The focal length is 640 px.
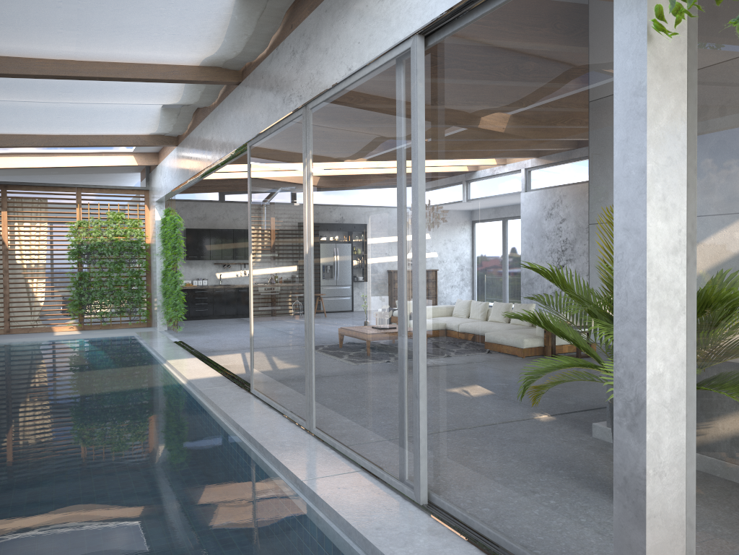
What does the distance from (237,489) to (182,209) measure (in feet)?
43.1

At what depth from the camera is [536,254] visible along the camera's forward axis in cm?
292

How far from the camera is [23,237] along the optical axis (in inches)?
546

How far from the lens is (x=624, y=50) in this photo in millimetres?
2331

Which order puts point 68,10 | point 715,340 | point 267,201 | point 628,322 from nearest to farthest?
1. point 628,322
2. point 715,340
3. point 68,10
4. point 267,201

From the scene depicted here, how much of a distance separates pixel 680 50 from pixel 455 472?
237cm

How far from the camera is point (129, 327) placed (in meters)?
14.3

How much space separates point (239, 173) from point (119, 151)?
2449 mm

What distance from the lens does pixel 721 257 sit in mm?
2520

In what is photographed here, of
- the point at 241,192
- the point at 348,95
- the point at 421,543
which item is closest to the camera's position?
the point at 421,543

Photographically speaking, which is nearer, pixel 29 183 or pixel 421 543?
pixel 421 543

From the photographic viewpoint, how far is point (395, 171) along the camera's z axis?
3.94 metres

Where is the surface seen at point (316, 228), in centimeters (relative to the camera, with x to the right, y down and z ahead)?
(-43, -39, 517)

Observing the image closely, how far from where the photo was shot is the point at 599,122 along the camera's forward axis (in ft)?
8.43

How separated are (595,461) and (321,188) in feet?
10.2

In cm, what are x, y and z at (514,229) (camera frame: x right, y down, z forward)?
(69, -23, 306)

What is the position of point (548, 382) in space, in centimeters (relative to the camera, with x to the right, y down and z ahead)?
(80, 47, 287)

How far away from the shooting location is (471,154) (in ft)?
11.0

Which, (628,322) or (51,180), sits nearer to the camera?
(628,322)

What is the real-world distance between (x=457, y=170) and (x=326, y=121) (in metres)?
1.77

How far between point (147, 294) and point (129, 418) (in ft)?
28.3

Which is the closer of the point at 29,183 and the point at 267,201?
the point at 267,201

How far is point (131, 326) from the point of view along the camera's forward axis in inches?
563
